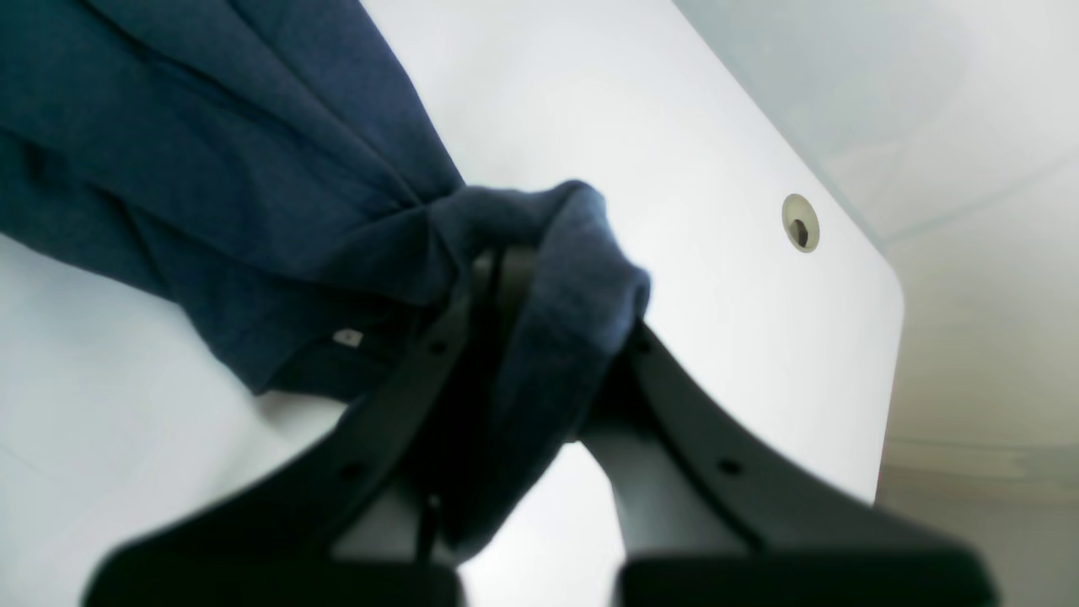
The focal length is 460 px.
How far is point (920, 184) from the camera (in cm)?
54.8
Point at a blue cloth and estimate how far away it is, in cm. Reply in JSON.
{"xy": [230, 174], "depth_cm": 18.7}
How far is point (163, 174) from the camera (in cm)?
17.7
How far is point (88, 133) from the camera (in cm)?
16.7
